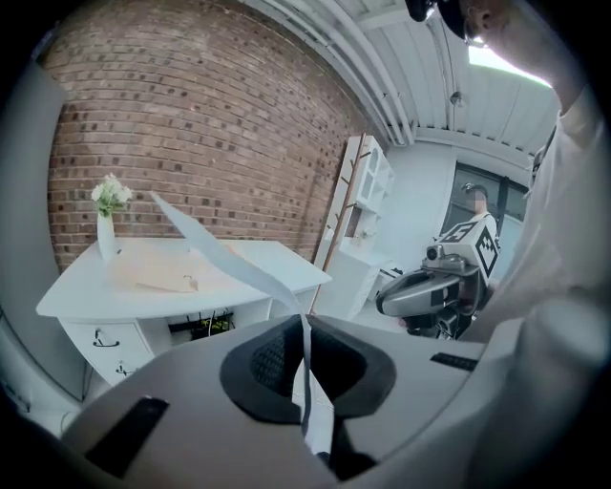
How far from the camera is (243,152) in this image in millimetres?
792

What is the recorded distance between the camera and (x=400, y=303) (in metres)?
0.141

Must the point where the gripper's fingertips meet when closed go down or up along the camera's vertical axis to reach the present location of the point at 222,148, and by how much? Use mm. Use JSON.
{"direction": "up", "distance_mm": 628}

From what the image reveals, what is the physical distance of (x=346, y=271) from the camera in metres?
1.299

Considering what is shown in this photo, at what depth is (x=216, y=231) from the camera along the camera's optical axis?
0.866m

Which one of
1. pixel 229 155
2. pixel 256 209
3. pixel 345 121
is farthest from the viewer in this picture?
pixel 345 121

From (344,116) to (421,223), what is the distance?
1.771m

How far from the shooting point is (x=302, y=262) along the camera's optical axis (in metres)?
0.898

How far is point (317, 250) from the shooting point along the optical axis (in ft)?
5.538

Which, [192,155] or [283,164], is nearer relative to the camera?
[192,155]

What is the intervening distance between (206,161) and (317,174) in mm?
922

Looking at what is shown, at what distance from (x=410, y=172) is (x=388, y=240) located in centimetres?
115.4

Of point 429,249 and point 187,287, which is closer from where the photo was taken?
point 429,249

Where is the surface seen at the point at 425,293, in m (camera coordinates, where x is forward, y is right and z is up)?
(0.129, 0.137, -0.055)

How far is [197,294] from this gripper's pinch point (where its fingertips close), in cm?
45.7

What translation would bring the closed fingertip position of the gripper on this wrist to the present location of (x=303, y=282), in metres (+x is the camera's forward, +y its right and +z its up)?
(0.550, -0.008, -0.121)

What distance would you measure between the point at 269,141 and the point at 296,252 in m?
1.006

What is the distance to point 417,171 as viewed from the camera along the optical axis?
1.753 meters

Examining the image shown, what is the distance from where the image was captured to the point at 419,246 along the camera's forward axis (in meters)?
1.785

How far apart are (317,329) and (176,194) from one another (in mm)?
958

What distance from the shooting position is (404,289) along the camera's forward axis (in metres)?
0.153

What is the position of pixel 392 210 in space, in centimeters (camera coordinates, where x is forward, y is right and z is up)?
(201.0, 139.7, 53.4)

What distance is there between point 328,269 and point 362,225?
896mm

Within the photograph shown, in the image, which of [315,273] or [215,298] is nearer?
[215,298]

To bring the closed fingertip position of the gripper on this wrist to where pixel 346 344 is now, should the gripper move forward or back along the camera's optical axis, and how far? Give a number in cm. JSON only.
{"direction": "back", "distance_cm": 4.6}

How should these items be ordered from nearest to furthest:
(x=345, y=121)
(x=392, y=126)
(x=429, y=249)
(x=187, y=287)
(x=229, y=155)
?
1. (x=429, y=249)
2. (x=187, y=287)
3. (x=229, y=155)
4. (x=345, y=121)
5. (x=392, y=126)

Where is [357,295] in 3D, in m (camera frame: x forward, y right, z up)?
(1.240, 0.499, -0.467)
